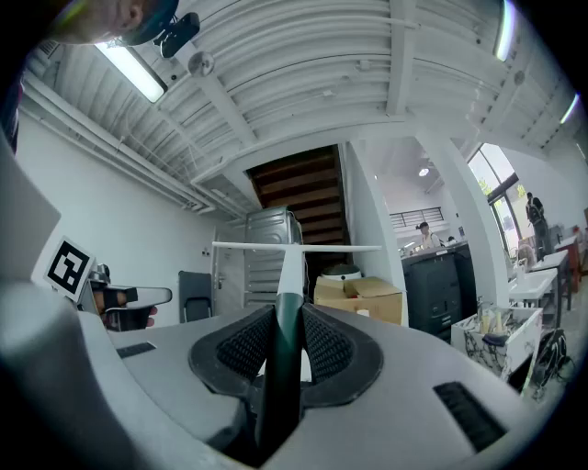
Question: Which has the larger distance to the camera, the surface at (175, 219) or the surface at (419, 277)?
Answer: I think the surface at (175, 219).

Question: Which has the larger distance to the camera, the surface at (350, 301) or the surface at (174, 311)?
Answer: I think the surface at (174, 311).

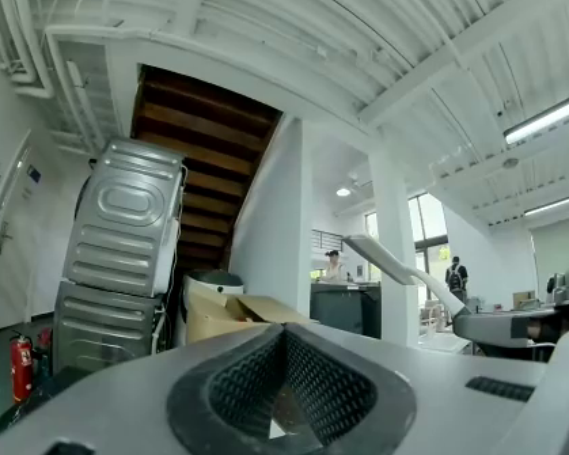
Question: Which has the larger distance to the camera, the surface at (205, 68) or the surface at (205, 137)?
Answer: I think the surface at (205, 137).

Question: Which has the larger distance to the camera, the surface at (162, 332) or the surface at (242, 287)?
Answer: I think the surface at (242, 287).

